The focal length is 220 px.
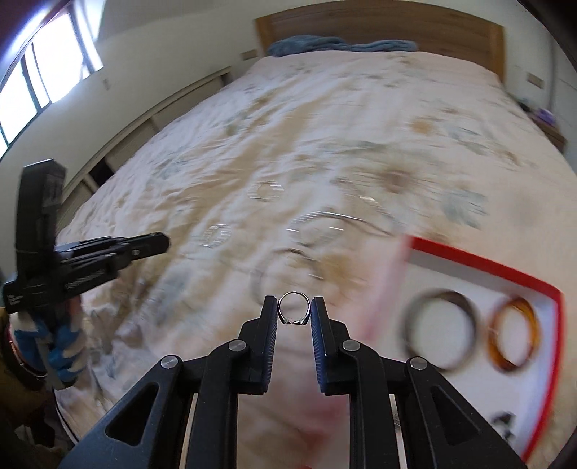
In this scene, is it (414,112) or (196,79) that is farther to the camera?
(196,79)

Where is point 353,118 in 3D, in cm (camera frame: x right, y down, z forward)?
(12.3, -26.2, 39.2)

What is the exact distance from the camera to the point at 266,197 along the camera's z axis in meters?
0.30

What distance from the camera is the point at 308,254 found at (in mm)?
232

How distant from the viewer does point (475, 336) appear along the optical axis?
5.33 inches

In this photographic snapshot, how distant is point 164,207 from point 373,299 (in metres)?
0.35

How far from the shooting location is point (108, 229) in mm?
369

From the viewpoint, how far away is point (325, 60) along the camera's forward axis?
867mm

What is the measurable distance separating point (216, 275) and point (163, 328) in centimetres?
9.4

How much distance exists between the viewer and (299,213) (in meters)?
0.27

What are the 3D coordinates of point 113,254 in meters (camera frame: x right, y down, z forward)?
(-0.138, 0.006, 0.129)

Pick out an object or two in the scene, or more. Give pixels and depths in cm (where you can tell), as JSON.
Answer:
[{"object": "amber bangle", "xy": [514, 333]}, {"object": "dark bangle", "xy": [441, 330]}, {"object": "red-rimmed jewelry box", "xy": [483, 265], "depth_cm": 14.2}, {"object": "small silver ring", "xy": [294, 313]}, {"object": "window", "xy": [32, 75]}]

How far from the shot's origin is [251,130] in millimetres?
454

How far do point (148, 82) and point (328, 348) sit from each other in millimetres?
1826

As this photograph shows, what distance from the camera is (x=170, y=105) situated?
125.0 cm

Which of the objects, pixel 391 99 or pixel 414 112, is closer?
pixel 414 112

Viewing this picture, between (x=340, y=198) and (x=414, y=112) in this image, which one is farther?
(x=414, y=112)

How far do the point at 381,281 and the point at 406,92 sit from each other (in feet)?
1.96
